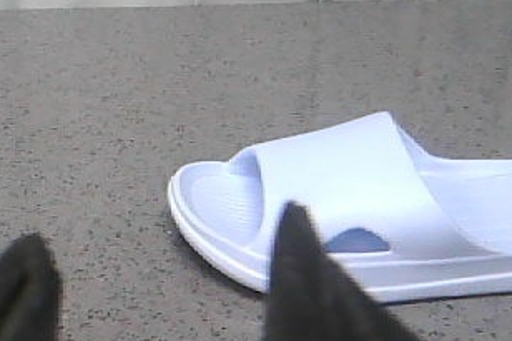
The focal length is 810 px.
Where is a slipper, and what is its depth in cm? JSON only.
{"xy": [421, 225], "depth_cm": 37.5}
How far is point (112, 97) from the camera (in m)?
0.582
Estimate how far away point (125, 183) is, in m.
0.482
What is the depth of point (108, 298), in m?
0.393
